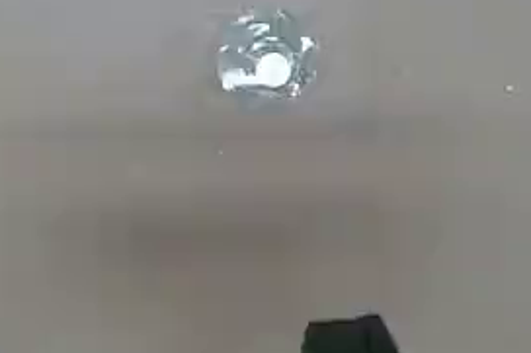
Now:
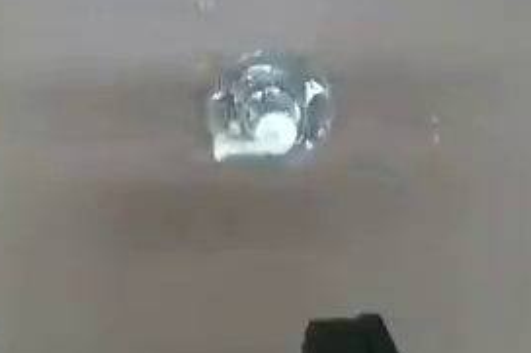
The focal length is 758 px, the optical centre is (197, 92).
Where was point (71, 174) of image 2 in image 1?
[98, 119]
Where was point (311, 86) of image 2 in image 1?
[305, 41]
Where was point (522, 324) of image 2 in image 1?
[483, 254]
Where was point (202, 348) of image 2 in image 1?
[208, 272]
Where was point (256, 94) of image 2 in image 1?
[258, 44]
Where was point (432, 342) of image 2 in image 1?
[406, 269]
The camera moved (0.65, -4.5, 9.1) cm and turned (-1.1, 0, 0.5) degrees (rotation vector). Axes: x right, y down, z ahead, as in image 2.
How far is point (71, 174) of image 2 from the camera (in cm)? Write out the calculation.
Match in image 1: (98, 119)
Lens distortion: small
Corrected for the turn = (98, 119) rotated by (1.1, 0, -0.5) degrees = (98, 105)
Disparity in y = 105 − 174 = -69 px
Pixels from centre = 105 − 92 = 13 px
Depth = (focal length × move down − pixels from centre × move ahead) / disparity = (758 × (-4.5) − 13 × 9.1) / (-69) = (-3411 − 118.3) / (-69) = -3529.3 / (-69) = 51.1 cm
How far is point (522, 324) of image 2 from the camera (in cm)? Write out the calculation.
Match in image 1: (483, 254)
Lens distortion: small
Corrected for the turn = (483, 254) rotated by (1.1, 0, -0.5) degrees = (483, 236)
Disparity in y = 236 − 324 = -88 px
Pixels from centre = 236 − 92 = 144 px
Depth = (focal length × move down − pixels from centre × move ahead) / disparity = (758 × (-4.5) − 144 × 9.1) / (-88) = (-3411 − 1310.4) / (-88) = -4721.4 / (-88) = 53.7 cm
